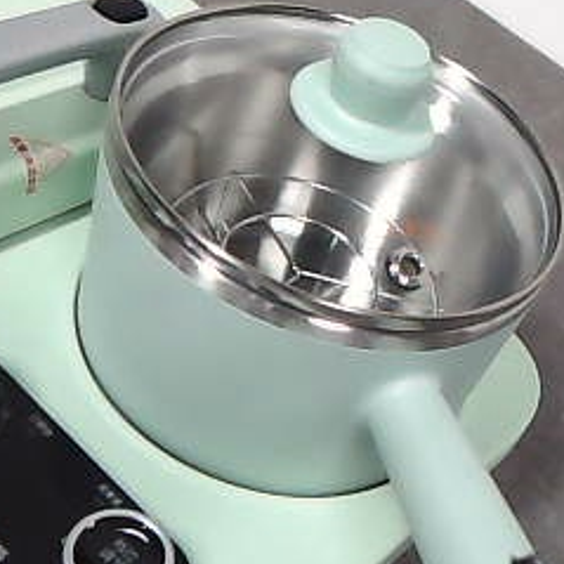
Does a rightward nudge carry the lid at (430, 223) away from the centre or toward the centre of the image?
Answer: away from the centre
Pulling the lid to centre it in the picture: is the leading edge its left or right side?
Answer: left
